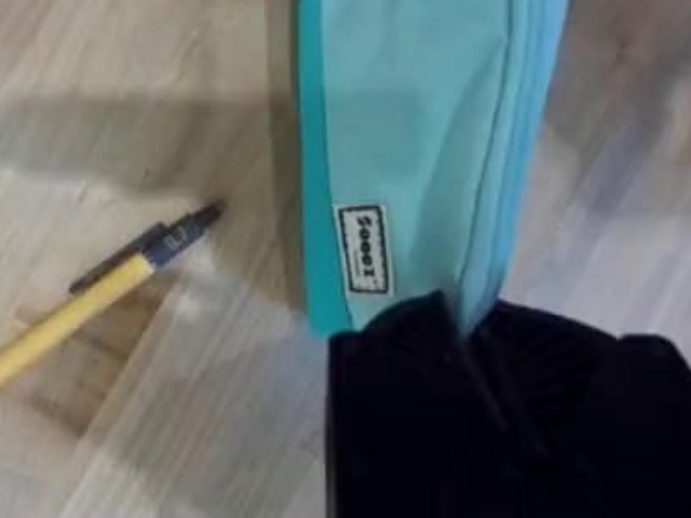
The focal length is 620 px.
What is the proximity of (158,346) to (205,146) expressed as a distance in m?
0.083

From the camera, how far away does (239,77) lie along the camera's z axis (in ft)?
0.809

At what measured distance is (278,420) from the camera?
263 millimetres

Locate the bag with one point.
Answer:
(412, 119)

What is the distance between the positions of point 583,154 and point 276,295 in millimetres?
158

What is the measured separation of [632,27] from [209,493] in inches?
11.18

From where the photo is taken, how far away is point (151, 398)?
247 mm

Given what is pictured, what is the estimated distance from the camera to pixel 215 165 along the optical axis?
0.247 m

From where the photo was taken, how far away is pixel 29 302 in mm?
232

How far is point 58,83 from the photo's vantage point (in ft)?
0.748

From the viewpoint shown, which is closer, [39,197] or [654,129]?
[39,197]

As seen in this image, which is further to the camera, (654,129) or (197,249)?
(654,129)

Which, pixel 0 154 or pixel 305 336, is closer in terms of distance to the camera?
pixel 0 154

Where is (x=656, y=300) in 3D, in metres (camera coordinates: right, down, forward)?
(0.153, 0.020, 0.312)

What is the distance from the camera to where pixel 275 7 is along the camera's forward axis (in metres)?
0.247

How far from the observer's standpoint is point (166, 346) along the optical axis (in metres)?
0.247

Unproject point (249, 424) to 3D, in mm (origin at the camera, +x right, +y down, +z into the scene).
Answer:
(-41, 70, 260)

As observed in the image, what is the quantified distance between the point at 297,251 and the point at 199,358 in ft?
0.197

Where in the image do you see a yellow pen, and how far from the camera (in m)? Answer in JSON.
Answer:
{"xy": [48, 337], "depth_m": 0.227}
